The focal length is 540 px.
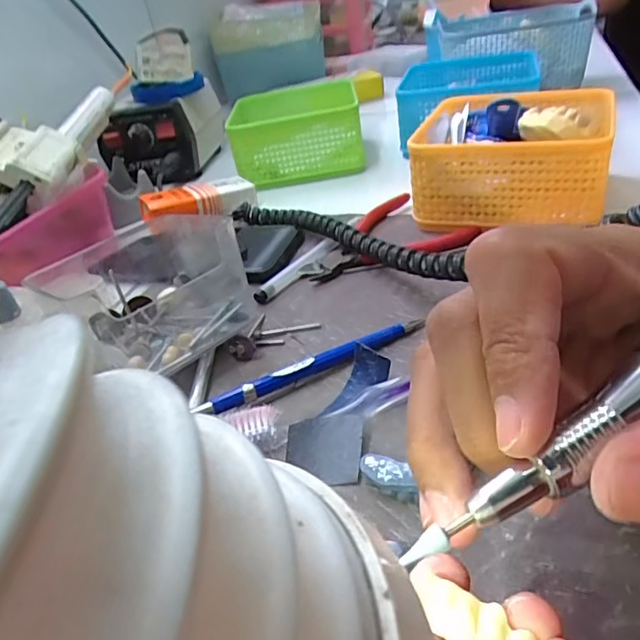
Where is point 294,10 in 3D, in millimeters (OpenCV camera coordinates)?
(-37, -446, 778)

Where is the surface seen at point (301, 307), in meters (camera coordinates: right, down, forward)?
(-0.012, -0.008, 0.346)

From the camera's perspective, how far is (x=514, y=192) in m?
0.36

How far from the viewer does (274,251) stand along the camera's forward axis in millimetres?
446

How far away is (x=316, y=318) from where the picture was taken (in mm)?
333

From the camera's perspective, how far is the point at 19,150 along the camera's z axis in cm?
40.2

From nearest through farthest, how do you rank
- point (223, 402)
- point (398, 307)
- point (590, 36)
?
point (223, 402) → point (398, 307) → point (590, 36)

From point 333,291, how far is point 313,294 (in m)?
0.01

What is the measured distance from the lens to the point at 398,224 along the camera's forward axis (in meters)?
0.41

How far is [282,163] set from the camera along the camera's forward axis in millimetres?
519

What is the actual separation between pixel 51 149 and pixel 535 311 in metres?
0.41

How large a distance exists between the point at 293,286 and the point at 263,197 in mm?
230

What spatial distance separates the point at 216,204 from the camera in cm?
47.5

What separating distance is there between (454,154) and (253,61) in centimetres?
56.9

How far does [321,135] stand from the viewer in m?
0.50

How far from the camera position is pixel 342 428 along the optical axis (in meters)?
0.24

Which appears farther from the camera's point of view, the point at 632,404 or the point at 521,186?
the point at 521,186

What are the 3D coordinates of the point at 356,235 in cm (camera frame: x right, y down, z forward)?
(2.5, -5.7, 36.9)

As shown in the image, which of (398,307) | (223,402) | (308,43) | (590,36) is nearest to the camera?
(223,402)

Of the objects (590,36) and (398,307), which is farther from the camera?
(590,36)

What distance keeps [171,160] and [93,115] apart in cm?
10.9

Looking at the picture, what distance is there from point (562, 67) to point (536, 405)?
612 millimetres

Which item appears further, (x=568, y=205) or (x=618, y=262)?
(x=568, y=205)
